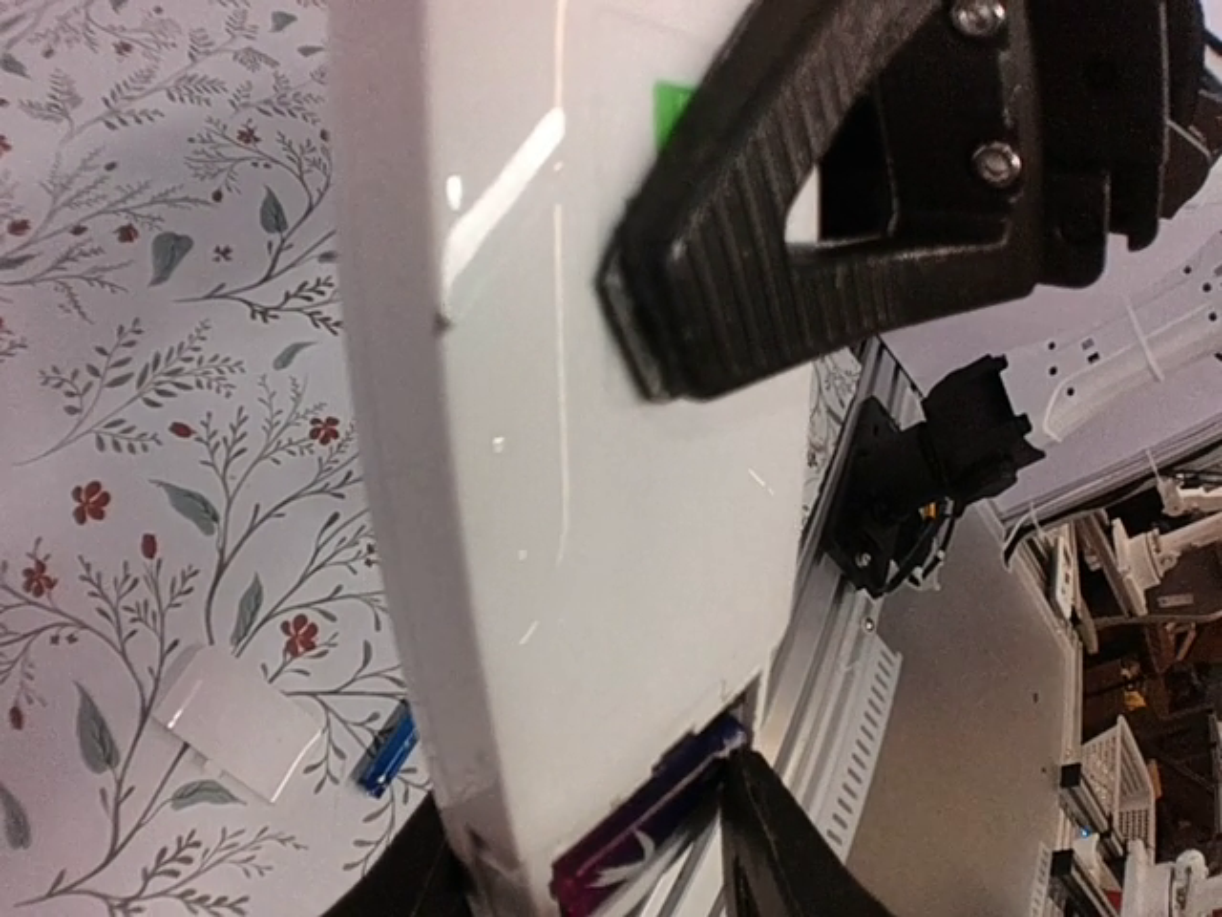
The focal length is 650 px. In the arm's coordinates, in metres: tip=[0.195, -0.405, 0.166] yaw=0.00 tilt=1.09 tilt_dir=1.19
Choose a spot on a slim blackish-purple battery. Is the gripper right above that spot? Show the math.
Slim blackish-purple battery: at (646, 837)
Spot straight below the gripper: (607, 785)
Gap right in the image ~ -0.004 m
Gap up in the image ~ -0.008 m
Image right, in the arm's axes = (cos(yaw), sin(yaw)) = (cos(0.00), sin(0.00)) = (1.000, 0.000)
Image up, in the arm's axes = (-sin(yaw), cos(yaw)) = (0.000, 1.000)
Move = gap right * image right + gap up * image up = -0.004 * (1.000, 0.000) + (-0.008) * (0.000, 1.000) = (-0.004, -0.008) m
Target = tip + move = (0.195, -0.405) + (-0.004, -0.008) = (0.191, -0.413) m
Distance to move = sqrt((-0.004)**2 + (-0.008)**2) = 0.009 m
Lined up (within 0.02 m)? 0.009 < 0.02, so yes
